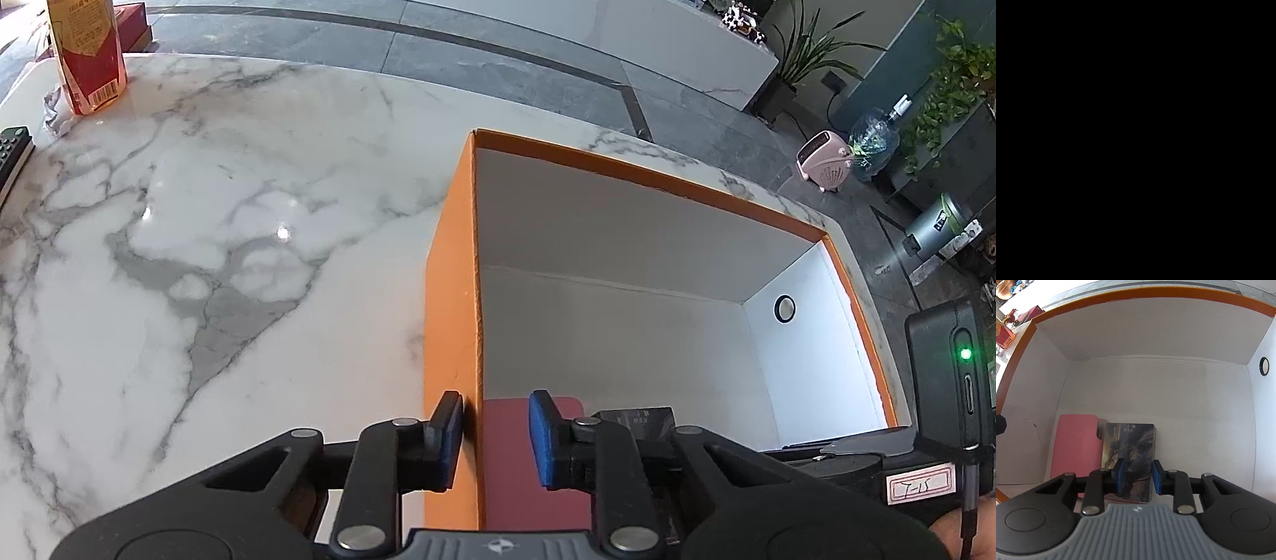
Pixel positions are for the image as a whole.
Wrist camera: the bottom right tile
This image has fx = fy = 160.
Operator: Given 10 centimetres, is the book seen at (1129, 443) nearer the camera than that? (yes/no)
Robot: no
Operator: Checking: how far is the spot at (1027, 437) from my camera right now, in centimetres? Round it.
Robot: 18 centimetres
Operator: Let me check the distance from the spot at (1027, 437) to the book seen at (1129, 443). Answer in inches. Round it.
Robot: 6 inches
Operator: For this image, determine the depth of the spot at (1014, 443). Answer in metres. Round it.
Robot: 0.16 metres
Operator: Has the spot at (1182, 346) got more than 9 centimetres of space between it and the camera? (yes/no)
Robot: yes
